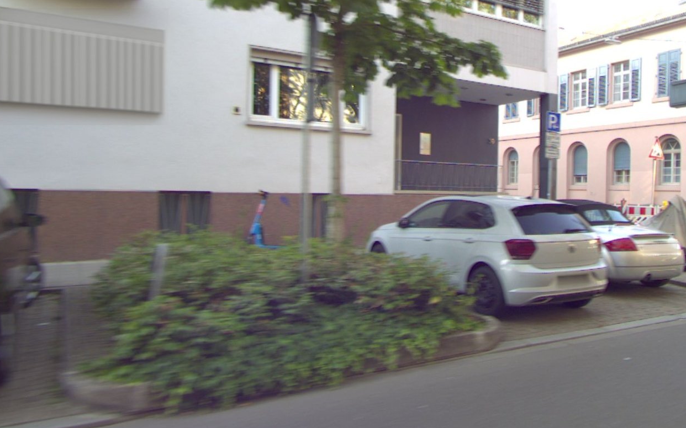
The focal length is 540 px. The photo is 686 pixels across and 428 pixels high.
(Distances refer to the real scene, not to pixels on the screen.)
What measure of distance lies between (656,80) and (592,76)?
3.40 m

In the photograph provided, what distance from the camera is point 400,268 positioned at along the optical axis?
557cm

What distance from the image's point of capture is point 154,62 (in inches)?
400

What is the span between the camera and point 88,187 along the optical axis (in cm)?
980

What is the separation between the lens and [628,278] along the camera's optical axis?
884cm

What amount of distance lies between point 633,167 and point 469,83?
1427cm

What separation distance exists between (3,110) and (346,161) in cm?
623

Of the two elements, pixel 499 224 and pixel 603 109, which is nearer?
pixel 499 224

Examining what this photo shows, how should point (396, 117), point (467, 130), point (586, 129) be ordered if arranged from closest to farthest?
point (396, 117) → point (467, 130) → point (586, 129)

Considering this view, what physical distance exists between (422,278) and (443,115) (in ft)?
38.0

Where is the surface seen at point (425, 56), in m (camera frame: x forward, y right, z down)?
(6.40, 1.00, -1.82)

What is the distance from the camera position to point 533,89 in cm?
1487

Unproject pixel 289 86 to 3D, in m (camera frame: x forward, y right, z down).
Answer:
(16.49, -1.59, -3.71)

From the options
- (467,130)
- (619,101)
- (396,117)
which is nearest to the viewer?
(396,117)

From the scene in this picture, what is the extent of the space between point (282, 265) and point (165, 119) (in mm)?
5938

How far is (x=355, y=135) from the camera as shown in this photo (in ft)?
39.7

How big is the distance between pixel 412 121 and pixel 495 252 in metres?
9.92

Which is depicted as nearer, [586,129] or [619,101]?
[619,101]

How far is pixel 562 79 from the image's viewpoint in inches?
1097

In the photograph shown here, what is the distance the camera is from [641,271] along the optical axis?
25.4 feet

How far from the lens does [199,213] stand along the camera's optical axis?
1079cm

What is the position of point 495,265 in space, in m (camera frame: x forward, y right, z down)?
(6.20, 1.77, 0.57)
